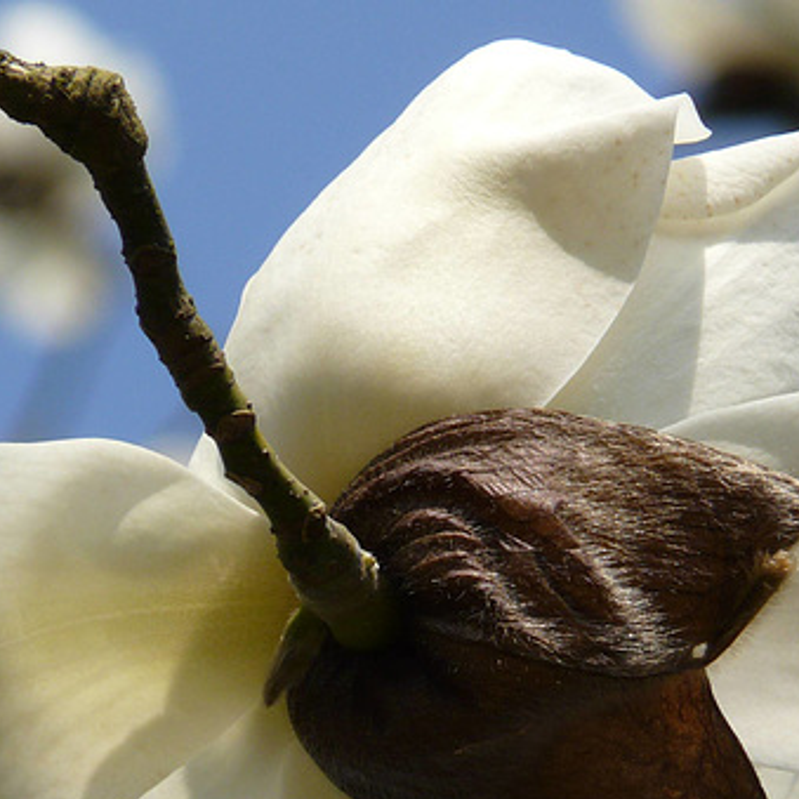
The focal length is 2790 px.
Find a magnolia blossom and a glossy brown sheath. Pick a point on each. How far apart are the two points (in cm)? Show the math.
Magnolia blossom: at (383, 338), depth ≈ 26.5 cm
Glossy brown sheath: at (557, 632), depth ≈ 25.2 cm
Difference across the image ≈ 3.2 cm
Depth difference = 26.5 − 25.2 = 1.3 cm
Distance = √(difference across the image² + depth difference²) = √(3.2² + 1.3²) = 3.5 cm
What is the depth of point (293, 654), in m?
0.27
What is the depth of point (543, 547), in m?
0.26
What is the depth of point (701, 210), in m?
0.28
